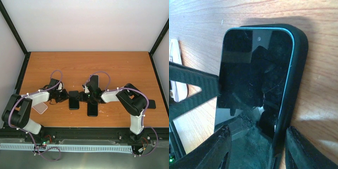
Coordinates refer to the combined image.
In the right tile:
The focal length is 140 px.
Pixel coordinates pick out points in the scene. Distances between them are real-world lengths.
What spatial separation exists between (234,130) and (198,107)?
14.0 centimetres

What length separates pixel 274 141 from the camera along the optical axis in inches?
3.56

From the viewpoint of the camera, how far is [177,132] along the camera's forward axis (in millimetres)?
362

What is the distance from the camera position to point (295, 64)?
79 mm

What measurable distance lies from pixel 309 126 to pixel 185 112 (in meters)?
0.096

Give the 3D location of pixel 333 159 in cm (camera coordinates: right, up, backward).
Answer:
(4.5, -4.2, -7.5)

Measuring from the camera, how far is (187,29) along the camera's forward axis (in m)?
0.273

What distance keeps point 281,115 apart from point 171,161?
35.0 cm

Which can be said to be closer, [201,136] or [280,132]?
[280,132]

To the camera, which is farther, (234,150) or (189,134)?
(189,134)

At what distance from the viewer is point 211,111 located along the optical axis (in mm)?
197

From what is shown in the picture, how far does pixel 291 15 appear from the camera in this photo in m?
0.093

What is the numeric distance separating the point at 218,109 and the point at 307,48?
0.099 m

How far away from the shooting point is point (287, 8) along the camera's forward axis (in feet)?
0.314

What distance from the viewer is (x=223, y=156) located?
0.265ft

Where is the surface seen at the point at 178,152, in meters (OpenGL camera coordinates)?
(-0.180, -0.163, -0.332)

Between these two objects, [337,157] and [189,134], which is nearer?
[337,157]
